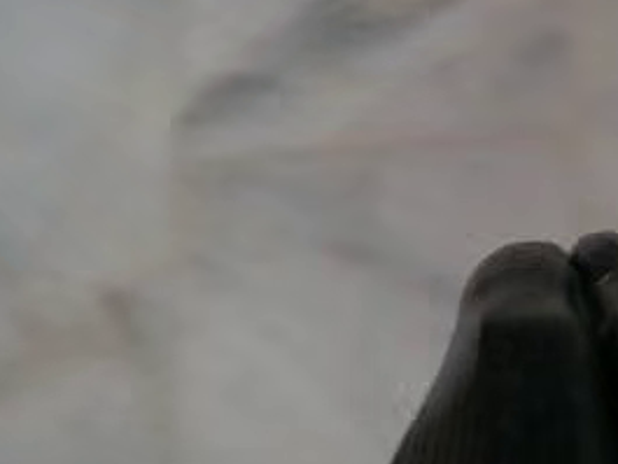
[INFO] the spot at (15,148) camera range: 870 millimeters
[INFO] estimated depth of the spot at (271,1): 846 millimeters
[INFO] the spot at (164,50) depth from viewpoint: 858 millimeters
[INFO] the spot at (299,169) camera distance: 806 millimeters
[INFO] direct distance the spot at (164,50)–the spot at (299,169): 168 millimeters
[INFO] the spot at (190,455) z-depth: 731 millimeters
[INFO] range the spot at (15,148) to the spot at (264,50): 236 millimeters
